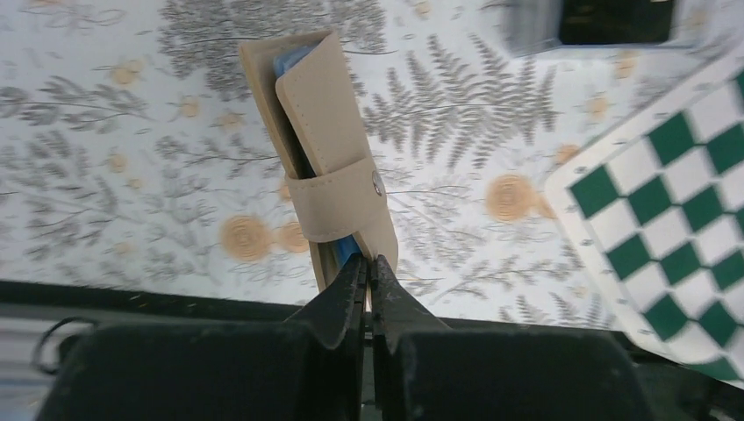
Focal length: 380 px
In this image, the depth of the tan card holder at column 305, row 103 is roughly 0.110m.
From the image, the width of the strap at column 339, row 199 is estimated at 0.030m.
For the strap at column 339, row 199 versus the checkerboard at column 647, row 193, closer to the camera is the strap.
